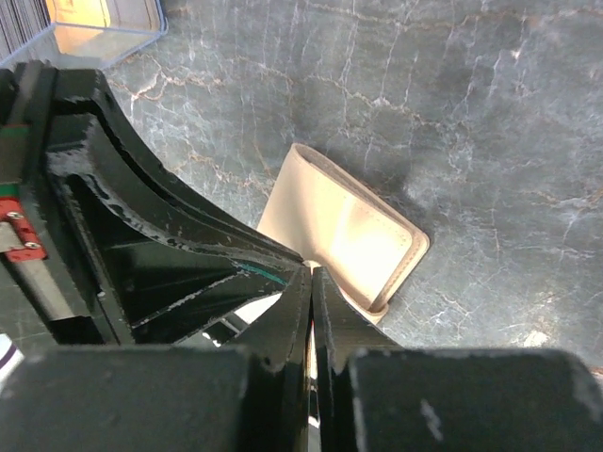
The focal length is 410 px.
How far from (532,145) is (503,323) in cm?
7.4

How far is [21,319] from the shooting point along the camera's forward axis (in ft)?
0.369

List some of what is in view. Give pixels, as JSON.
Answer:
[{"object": "clear-lidded box", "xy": [98, 23]}]

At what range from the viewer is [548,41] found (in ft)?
0.439

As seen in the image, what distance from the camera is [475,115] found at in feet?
0.505

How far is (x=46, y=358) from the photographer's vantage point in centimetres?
3.4

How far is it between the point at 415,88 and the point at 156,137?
18.2cm

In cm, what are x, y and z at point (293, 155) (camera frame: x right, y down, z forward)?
(-0.4, -3.3, 19.2)

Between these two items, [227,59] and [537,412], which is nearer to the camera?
[537,412]

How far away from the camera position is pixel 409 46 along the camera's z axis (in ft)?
0.532

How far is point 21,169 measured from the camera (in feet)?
0.304

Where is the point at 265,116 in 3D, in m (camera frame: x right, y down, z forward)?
(-0.019, -0.058, 0.216)

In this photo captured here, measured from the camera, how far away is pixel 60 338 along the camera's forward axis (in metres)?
0.127

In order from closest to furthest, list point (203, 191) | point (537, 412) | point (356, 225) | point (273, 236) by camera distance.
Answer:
point (537, 412), point (356, 225), point (273, 236), point (203, 191)

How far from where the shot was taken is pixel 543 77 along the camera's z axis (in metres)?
0.137

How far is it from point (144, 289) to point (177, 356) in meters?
0.134

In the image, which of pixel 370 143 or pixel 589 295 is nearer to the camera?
pixel 589 295

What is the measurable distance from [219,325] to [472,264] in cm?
19.1
